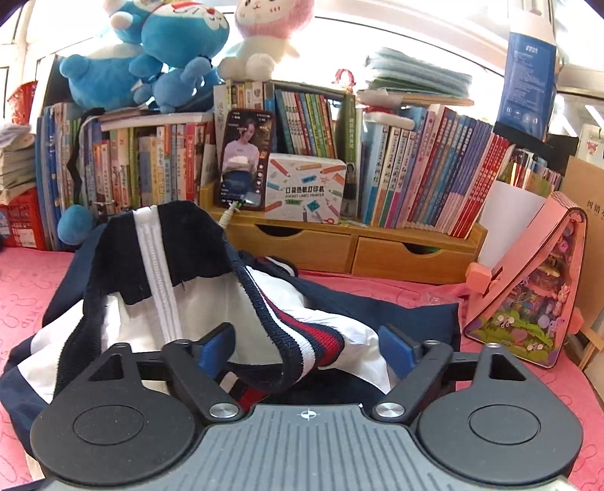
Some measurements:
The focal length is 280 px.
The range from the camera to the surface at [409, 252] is 45.6cm.
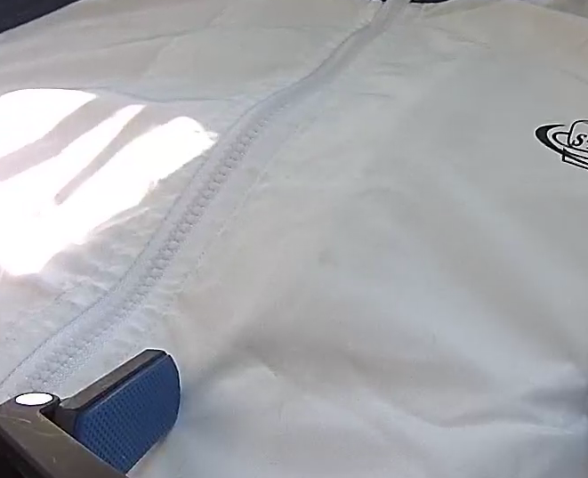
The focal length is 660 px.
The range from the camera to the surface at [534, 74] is 24.0cm.
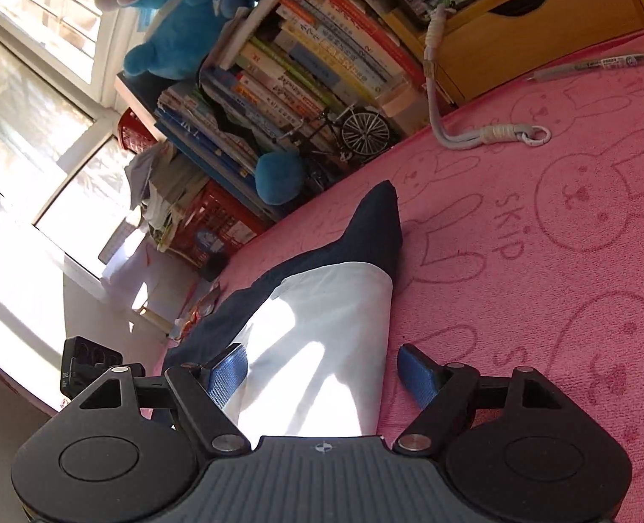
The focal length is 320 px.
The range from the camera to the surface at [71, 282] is 60.0cm.
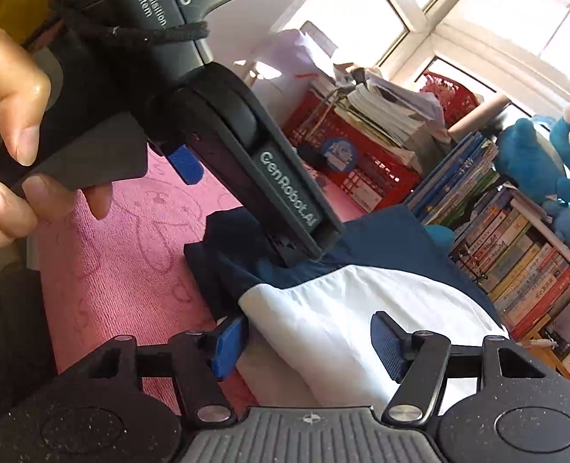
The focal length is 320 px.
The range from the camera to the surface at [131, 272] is 16.5cm.
